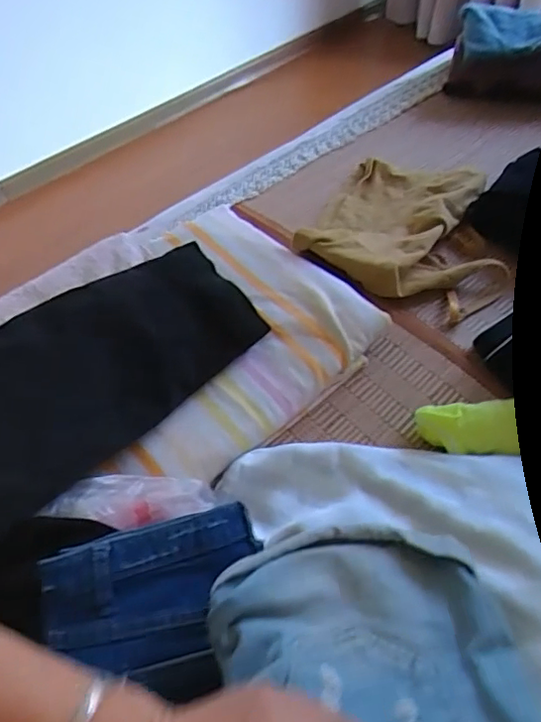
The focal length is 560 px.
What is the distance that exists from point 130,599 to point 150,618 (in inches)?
0.80

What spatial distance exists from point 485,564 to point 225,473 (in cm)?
24.4

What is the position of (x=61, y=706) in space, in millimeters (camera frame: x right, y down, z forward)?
(-94, 156, 254)

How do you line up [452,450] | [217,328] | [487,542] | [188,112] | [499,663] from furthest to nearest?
1. [188,112]
2. [217,328]
3. [452,450]
4. [487,542]
5. [499,663]

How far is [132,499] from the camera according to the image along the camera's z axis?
0.49 m

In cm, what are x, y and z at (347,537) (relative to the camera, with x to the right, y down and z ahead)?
(5.8, 13.3, 42.4)

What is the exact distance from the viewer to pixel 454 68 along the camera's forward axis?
1.05 metres

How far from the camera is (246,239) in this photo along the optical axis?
72.1 centimetres

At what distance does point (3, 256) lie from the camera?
1.82 metres

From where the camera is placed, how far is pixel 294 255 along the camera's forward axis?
69.6cm

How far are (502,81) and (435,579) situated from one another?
0.98 meters

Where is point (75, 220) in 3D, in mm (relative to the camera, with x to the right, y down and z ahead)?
(-657, -473, 1894)

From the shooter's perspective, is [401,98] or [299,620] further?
[401,98]

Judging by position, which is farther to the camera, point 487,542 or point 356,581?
point 487,542

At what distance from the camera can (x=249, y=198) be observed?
2.836 feet

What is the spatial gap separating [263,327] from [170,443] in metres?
0.16

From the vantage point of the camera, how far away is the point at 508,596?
0.42 metres

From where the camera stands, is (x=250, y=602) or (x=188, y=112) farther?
(x=188, y=112)

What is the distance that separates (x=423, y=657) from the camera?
0.37 meters

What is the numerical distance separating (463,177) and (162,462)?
604 mm

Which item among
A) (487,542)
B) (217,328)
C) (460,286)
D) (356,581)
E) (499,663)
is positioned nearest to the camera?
(499,663)

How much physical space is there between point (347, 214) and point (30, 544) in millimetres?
606

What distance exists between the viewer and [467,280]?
724mm
